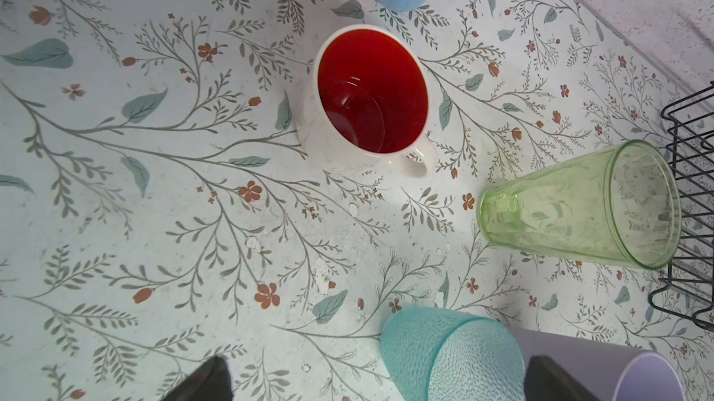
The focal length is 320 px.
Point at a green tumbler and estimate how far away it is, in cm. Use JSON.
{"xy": [596, 210], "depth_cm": 20.8}
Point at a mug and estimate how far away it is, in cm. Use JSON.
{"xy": [360, 113], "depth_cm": 28.2}
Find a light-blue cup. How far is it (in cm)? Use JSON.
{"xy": [423, 345], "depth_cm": 20.1}
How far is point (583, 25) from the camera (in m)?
0.44
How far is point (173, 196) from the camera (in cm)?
22.6
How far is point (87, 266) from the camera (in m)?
0.20
